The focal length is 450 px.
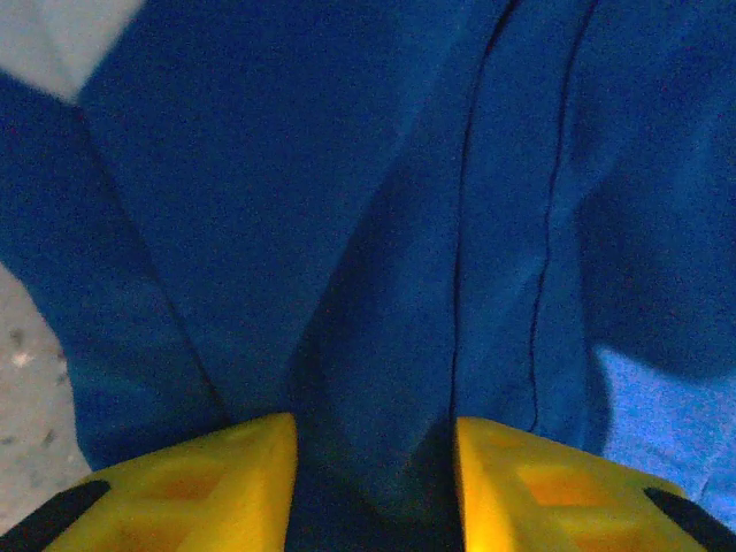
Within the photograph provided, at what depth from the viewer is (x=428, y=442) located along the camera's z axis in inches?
3.69

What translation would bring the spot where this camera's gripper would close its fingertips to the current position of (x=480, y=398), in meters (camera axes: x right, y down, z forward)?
(0.023, -0.008, 0.003)

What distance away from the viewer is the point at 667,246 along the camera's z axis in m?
0.10

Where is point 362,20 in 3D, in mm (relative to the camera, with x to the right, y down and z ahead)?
(-1, -39, 69)

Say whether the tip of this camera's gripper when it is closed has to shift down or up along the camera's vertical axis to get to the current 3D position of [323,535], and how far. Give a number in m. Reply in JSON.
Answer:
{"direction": "down", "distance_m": 0.022}

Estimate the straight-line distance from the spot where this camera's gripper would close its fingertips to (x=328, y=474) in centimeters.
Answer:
1.2

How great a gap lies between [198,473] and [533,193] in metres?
0.08

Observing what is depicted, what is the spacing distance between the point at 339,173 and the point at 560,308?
2.30 inches

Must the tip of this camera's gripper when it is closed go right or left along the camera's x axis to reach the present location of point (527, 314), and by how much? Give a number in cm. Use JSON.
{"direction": "right", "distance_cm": 3.3}

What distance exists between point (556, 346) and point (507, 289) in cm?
2.2

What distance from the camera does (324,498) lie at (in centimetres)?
9.5

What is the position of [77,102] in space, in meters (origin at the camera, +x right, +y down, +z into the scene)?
(-0.043, -0.026, 0.066)

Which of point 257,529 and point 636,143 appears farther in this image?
point 636,143

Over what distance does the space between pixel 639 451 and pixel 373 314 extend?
0.276 feet

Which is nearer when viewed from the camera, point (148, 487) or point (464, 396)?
point (148, 487)

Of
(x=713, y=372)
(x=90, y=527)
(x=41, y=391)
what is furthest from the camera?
(x=713, y=372)

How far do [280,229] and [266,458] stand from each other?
0.04 m

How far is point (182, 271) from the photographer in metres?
0.07

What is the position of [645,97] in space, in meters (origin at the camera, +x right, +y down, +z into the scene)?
(0.055, -0.035, 0.088)

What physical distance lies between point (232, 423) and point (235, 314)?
23 millimetres

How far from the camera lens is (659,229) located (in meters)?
0.10

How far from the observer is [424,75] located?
7.3cm

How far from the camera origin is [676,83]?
0.286 feet

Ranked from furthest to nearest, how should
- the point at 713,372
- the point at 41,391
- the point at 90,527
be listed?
the point at 713,372 → the point at 41,391 → the point at 90,527

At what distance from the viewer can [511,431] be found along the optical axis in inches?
3.21

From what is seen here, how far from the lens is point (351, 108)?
0.07 meters

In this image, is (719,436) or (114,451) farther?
(719,436)
